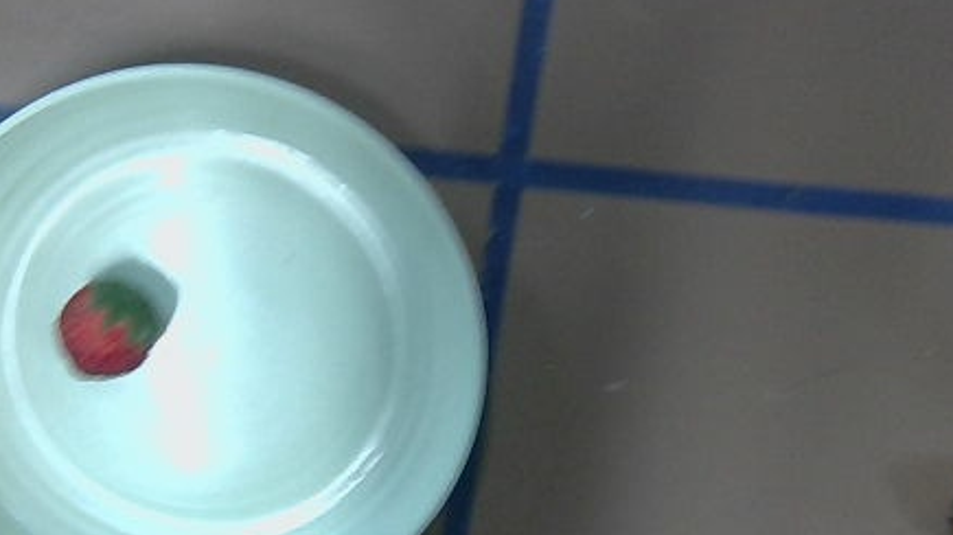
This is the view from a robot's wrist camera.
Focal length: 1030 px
In reality, the dark-red strawberry at pixel 108,325 is 0.030m wide.
